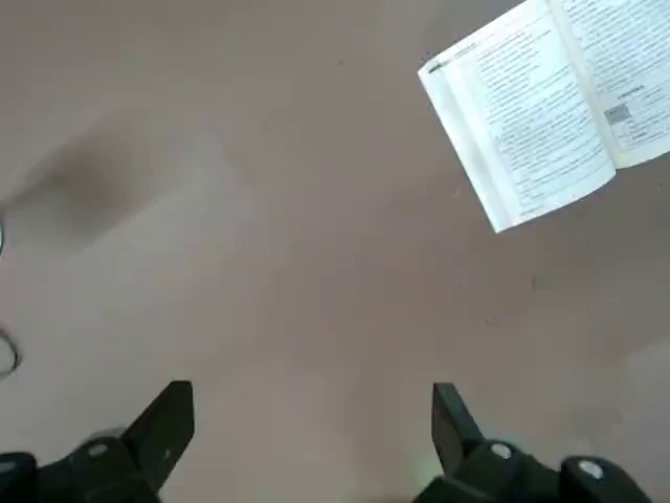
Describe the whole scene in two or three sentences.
An open book with printed pages lies at the upper right of a plain, brownish-grey surface. Two black gripper fingers reach in from the bottom edge, and parts of thin, curved objects show at the left edge. The middle of the surface is mostly empty.
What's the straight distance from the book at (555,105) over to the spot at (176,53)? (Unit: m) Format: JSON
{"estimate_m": 0.465}
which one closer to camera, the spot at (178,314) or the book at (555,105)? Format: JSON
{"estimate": "book at (555,105)"}
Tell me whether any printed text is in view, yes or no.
Yes, there is printed text in view.
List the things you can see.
Open book, black gripper fingers, thin curved objects, brownish-grey surface
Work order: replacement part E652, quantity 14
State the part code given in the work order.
The part code is E652.
